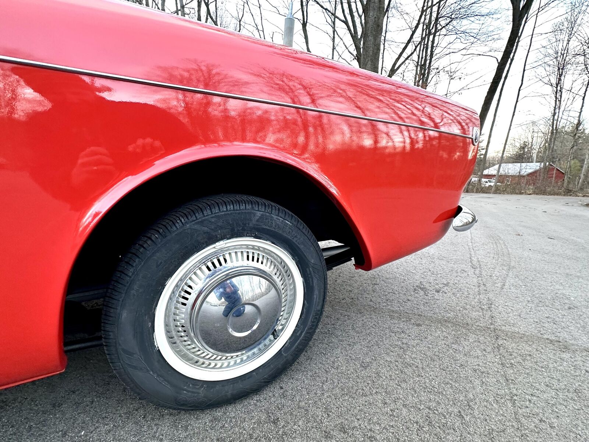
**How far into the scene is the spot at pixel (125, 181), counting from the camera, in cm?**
67.9

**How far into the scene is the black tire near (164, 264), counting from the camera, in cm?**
74.6

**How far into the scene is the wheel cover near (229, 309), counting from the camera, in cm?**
83.4

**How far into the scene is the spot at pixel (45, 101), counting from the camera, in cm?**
59.8

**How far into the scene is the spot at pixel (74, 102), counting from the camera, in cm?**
61.6

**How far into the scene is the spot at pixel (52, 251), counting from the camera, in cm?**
65.3

